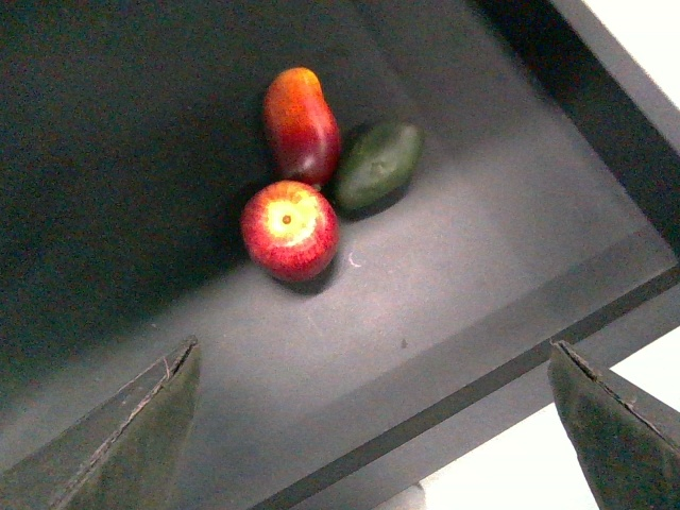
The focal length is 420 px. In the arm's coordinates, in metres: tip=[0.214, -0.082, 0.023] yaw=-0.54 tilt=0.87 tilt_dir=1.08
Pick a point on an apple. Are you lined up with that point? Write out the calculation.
Apple: at (290, 228)
Going straight down, the gripper lands at: (367, 394)
Gap right in the image ≈ -0.055 m
Gap up in the image ≈ 0.111 m
Image right, in the arm's axes = (cos(yaw), sin(yaw)) = (cos(-0.54), sin(-0.54)) = (0.858, -0.514)
Image up, in the arm's axes = (-sin(yaw), cos(yaw)) = (0.514, 0.858)
Move = gap right × image right + gap up × image up = -0.055 × (0.858, -0.514) + 0.111 × (0.514, 0.858) = (0.010, 0.124) m
New position = tip + move = (0.214, -0.082) + (0.010, 0.124) = (0.224, 0.042) m
Distance to move = √(0.010² + 0.124²) = 0.124 m
Lined up (within 0.02 m)? 0.124 ≥ 0.02, so no
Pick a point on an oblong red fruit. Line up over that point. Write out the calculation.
Oblong red fruit: at (301, 126)
Going straight down, the gripper lands at: (367, 394)
Gap right in the image ≈ -0.053 m
Gap up in the image ≈ 0.207 m
Image right, in the arm's axes = (cos(yaw), sin(yaw)) = (cos(-0.54), sin(-0.54)) = (0.858, -0.514)
Image up, in the arm's axes = (-sin(yaw), cos(yaw)) = (0.514, 0.858)
Move = gap right × image right + gap up × image up = -0.053 × (0.858, -0.514) + 0.207 × (0.514, 0.858) = (0.061, 0.205) m
New position = tip + move = (0.214, -0.082) + (0.061, 0.205) = (0.275, 0.123) m
Distance to move = √(0.061² + 0.205²) = 0.214 m
Lined up to begin with (within 0.02 m)? 0.214 ≥ 0.02, so no
